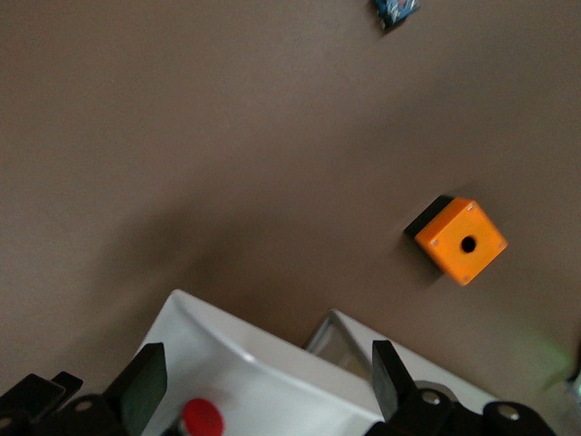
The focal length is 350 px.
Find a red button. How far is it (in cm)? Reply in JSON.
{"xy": [202, 418], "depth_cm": 27.9}
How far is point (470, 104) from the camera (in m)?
0.443
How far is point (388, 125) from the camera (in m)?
0.433
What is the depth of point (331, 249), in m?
0.455
